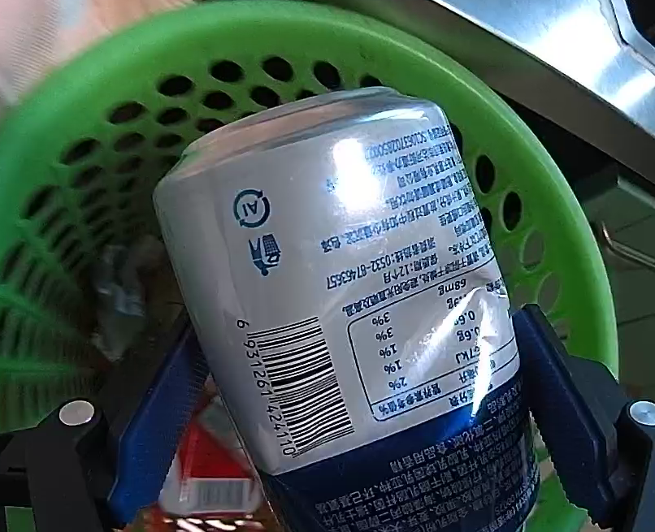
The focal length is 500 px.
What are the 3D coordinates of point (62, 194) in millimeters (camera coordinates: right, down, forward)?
(-99, -23, 168)

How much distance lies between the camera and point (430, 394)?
0.091 m

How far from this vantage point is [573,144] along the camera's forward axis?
0.274 metres

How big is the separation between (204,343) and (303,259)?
31mm

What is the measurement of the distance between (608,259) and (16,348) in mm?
438

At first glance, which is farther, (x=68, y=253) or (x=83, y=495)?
(x=68, y=253)

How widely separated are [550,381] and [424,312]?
0.103 feet

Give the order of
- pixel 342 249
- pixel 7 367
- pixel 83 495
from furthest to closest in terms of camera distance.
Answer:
pixel 7 367
pixel 342 249
pixel 83 495

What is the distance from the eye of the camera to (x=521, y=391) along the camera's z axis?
0.329ft

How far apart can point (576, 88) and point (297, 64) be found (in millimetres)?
140

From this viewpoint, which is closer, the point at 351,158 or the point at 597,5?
the point at 351,158

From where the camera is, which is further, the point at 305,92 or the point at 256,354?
the point at 305,92

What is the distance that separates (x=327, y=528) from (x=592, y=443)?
54 millimetres

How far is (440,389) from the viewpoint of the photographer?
0.091 m

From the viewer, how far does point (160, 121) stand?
19.7 centimetres

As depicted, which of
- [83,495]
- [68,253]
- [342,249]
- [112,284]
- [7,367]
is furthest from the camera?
[112,284]

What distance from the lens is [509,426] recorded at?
0.098 m

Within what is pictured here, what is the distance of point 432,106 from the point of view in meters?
0.101

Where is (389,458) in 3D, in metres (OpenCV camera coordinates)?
(0.011, 0.037, 0.090)

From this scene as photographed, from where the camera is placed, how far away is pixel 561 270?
228 millimetres

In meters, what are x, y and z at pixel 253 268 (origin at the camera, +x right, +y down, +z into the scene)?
(-0.013, 0.001, 0.090)

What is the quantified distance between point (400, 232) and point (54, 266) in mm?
167

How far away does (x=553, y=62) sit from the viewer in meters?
0.211
